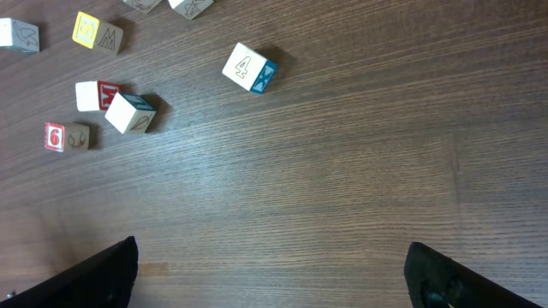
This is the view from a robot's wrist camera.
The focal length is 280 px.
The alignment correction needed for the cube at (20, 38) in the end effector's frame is 29.3 cm left and 5.9 cm up.
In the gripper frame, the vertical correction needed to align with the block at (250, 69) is 3.9 cm up.
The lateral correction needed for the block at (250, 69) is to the left.
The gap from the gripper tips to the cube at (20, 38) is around 40.3 cm.
